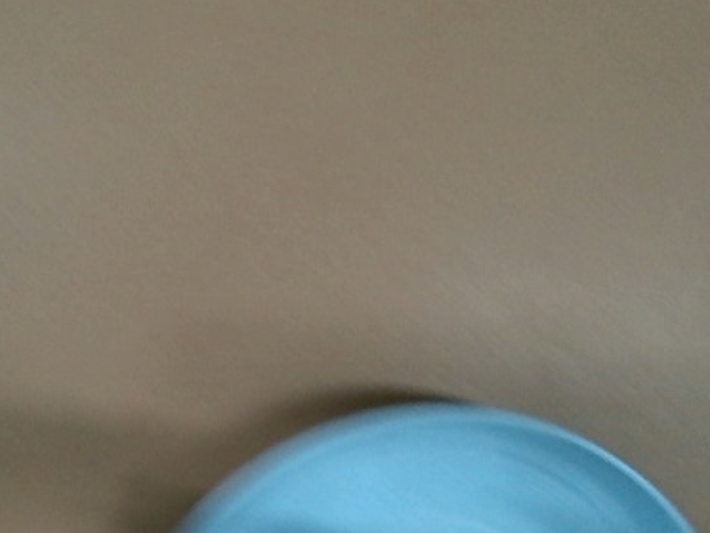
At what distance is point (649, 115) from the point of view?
0.267 metres

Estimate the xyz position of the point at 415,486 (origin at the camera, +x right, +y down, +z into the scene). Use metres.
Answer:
(0.019, 0.071, 0.240)

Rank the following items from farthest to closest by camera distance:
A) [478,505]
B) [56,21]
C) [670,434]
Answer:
[670,434]
[478,505]
[56,21]

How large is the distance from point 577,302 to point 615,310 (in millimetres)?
14

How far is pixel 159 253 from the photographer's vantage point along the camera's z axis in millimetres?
230

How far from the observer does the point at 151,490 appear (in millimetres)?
228

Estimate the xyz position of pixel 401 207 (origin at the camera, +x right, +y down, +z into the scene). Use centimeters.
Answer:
(1.4, -1.9, 24.7)

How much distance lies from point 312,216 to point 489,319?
0.225ft

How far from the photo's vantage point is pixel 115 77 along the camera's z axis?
228mm

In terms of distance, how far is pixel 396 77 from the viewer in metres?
0.248

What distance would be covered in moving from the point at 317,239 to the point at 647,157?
0.117 meters

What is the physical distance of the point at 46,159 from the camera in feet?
0.731

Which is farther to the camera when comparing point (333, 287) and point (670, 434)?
point (670, 434)

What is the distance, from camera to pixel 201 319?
0.763 ft

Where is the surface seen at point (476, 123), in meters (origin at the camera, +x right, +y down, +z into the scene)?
(0.039, -0.047, 0.253)

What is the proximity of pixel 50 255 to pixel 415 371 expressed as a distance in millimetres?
124

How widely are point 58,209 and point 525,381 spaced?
0.535ft

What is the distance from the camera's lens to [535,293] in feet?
0.843

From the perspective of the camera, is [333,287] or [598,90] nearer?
[333,287]

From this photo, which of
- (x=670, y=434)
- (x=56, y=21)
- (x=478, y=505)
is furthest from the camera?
(x=670, y=434)

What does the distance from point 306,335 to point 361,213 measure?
4.4 cm

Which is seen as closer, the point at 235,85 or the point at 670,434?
the point at 235,85

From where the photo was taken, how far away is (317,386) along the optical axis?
24.0cm
